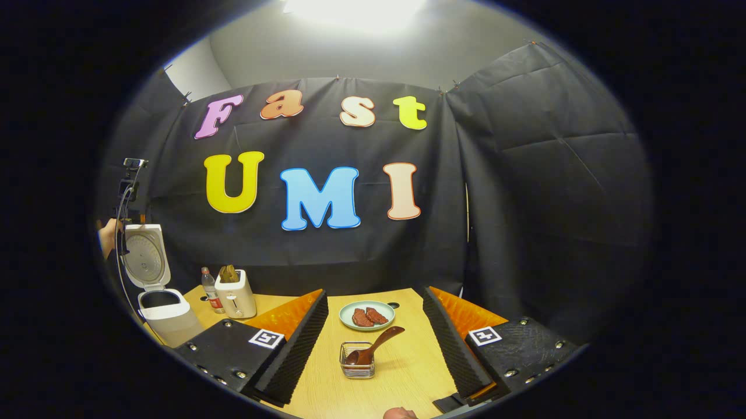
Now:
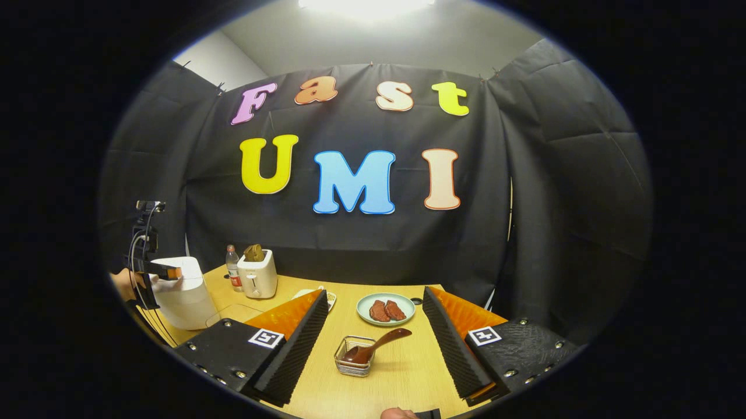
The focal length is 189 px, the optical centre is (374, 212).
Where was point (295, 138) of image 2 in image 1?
[260, 155]
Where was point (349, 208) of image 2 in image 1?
[317, 224]
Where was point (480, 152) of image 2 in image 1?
[437, 164]
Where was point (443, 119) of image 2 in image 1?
[402, 133]
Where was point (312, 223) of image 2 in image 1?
[282, 241]
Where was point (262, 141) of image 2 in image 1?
[227, 157]
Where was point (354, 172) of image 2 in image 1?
[320, 188]
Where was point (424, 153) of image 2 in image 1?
[385, 168]
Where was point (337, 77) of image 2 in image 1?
[303, 90]
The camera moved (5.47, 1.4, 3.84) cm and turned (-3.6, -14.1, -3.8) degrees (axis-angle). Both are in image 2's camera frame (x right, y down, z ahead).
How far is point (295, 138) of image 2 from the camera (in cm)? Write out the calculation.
In image 1: (260, 155)
Lens distortion: too large to triangulate
Depth: about 77.5 cm
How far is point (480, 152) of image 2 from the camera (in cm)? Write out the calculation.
In image 1: (437, 164)
Lens distortion: too large to triangulate
Depth: about 75.9 cm
